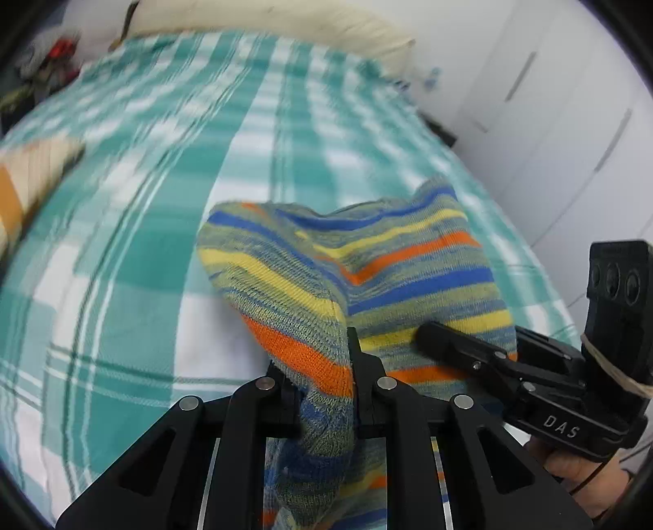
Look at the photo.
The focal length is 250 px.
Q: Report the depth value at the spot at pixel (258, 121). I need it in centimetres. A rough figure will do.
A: Around 47 centimetres
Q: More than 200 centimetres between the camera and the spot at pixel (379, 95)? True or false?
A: False
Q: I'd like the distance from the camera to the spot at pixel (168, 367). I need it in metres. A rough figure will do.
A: Around 0.15 metres
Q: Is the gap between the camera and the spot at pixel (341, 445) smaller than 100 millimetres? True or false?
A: True
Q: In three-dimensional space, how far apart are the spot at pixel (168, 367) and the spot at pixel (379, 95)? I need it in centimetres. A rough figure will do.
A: Around 131 centimetres
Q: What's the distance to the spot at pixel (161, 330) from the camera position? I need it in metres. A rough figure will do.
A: Around 0.17 metres
